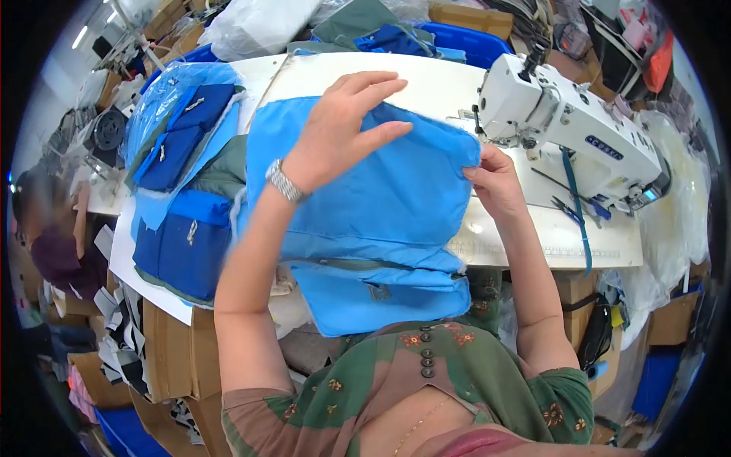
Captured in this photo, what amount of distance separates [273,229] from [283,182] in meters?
0.050

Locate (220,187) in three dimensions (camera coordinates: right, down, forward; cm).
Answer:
(-27.3, -6.8, 37.0)

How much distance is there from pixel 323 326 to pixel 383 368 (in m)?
0.290

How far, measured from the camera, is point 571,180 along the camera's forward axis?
14.87 inches

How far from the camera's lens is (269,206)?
0.199 meters

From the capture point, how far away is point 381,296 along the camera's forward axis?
439 millimetres

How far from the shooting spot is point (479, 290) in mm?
508

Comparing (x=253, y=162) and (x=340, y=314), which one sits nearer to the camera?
(x=253, y=162)

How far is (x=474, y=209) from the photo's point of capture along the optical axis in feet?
1.264

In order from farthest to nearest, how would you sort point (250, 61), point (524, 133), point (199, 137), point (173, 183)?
point (250, 61), point (199, 137), point (173, 183), point (524, 133)

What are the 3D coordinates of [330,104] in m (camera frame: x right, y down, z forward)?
(-0.032, -0.106, 0.187)

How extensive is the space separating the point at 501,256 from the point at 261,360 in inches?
15.11

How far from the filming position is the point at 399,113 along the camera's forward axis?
0.743 ft

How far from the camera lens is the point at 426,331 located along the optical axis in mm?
274

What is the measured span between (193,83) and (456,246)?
74.4 cm

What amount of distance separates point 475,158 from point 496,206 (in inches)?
3.14

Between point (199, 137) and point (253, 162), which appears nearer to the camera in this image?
point (253, 162)

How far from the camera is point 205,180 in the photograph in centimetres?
37.1

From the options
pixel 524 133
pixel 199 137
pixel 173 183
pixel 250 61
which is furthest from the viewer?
pixel 250 61

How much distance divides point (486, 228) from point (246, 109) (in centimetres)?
55.8

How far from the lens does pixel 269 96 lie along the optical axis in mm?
474

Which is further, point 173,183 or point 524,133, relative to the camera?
point 173,183

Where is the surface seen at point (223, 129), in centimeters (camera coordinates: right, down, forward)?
(-30.1, -19.9, 39.5)
